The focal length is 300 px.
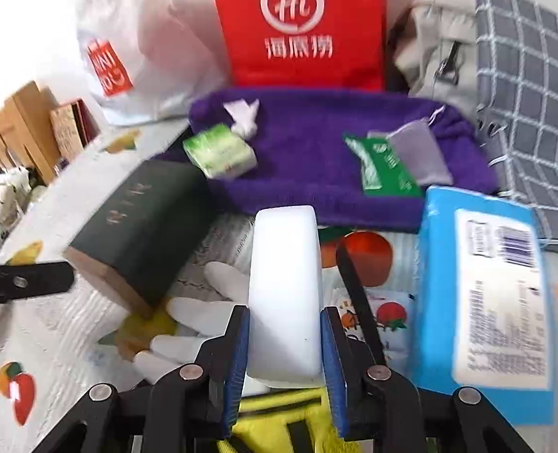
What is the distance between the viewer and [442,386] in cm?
11.1

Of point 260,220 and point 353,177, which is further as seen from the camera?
point 353,177

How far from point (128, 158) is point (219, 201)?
22.6 cm

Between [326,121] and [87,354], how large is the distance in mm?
372

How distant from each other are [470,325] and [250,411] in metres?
0.124

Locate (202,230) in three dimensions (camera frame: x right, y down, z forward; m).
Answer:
(-0.068, 0.003, 0.264)

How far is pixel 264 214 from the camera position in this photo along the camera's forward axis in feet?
0.511

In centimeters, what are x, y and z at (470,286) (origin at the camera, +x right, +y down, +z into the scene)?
(10.5, 3.2, 14.0)

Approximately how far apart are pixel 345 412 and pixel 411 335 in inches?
5.17

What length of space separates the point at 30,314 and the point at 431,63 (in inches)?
22.66

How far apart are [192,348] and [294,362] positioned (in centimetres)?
10.4

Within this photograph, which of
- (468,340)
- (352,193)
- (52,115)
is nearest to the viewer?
(468,340)

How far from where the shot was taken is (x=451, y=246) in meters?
0.160

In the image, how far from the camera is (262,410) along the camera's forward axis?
0.139 metres

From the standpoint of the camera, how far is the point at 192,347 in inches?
7.43

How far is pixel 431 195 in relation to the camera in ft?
0.631

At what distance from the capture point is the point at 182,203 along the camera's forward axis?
23.1 cm

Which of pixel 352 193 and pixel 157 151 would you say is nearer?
pixel 352 193

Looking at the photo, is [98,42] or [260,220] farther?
[98,42]

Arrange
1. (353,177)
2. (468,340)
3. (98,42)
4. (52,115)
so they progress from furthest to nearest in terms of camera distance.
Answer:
(52,115) > (98,42) > (353,177) > (468,340)

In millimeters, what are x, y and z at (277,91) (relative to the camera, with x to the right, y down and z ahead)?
(-3, -188, 394)

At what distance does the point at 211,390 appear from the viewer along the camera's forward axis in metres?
0.071

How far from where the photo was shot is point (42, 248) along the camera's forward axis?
0.303m
